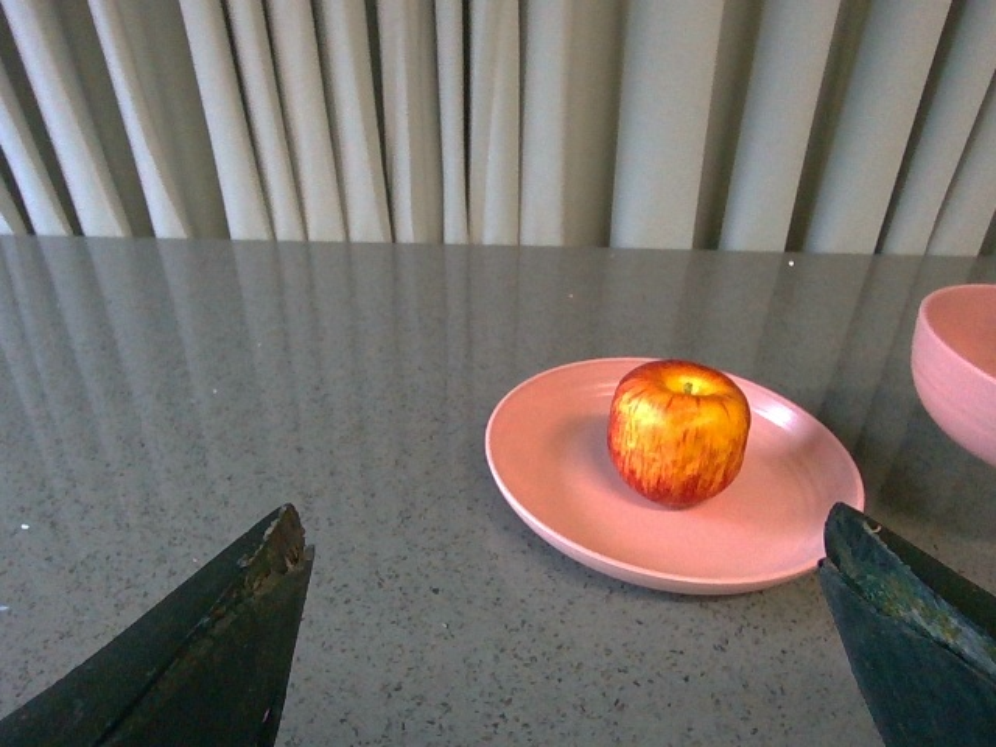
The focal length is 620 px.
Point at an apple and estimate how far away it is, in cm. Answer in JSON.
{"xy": [680, 431], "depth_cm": 28.9}
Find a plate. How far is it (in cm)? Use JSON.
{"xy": [545, 452], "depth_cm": 36.0}
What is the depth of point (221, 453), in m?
0.368
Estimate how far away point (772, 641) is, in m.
0.256
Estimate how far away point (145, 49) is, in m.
0.636
